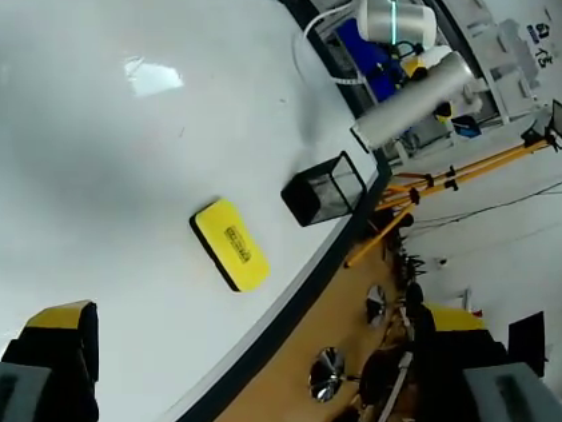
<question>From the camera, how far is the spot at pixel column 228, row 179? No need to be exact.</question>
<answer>It's 15 in away.</answer>
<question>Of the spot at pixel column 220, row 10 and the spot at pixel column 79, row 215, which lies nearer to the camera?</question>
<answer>The spot at pixel column 79, row 215, I think.</answer>
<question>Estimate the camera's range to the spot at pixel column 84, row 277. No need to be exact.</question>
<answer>Approximately 8 in.</answer>
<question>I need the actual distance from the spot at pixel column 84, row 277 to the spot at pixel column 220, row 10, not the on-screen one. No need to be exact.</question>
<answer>Approximately 21 in.</answer>
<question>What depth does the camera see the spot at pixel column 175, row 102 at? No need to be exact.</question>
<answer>13 in from the camera.</answer>
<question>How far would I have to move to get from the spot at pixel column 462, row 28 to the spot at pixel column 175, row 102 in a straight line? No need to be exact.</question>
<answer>Estimated: 80 in.</answer>
